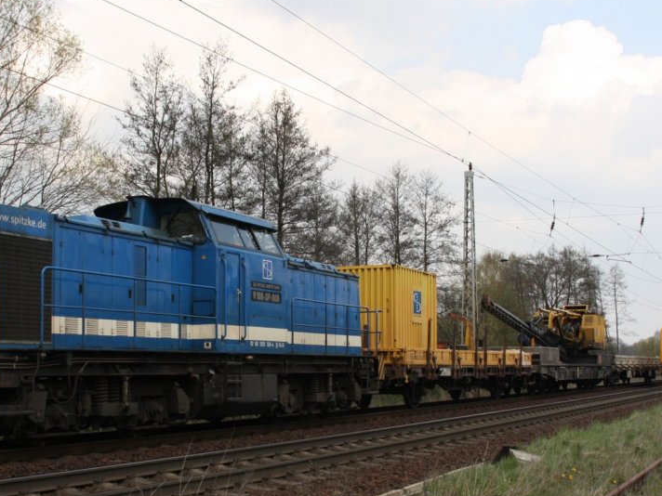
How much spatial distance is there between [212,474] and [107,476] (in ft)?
3.78

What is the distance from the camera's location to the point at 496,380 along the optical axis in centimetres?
2542

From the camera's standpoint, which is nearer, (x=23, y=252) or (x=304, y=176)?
(x=23, y=252)

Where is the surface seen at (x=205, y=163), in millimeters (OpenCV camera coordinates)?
(-3938, -2658, 23518)

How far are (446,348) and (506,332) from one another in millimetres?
28594

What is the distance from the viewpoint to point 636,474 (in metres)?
9.29

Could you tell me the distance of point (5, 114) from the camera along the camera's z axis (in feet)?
66.3

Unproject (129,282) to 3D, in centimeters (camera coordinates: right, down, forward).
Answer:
(-305, 53, 1131)

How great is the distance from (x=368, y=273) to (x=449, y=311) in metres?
16.2

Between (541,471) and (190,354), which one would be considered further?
(190,354)

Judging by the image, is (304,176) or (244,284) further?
(304,176)

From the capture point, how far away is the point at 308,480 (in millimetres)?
8690

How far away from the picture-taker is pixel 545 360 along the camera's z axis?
28115 millimetres

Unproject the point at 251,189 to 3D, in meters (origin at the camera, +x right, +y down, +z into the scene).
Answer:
(-2.57, -1.88, 24.40)

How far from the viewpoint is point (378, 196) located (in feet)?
114

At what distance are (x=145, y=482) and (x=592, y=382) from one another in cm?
3371

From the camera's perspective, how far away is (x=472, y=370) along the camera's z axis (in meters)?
22.6

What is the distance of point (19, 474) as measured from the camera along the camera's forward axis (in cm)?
792

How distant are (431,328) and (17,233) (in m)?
13.3

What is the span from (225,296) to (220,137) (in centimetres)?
1211

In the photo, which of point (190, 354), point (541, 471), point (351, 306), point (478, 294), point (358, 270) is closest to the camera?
point (541, 471)

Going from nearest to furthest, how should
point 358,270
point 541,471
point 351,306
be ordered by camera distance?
point 541,471
point 351,306
point 358,270

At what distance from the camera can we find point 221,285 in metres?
12.4
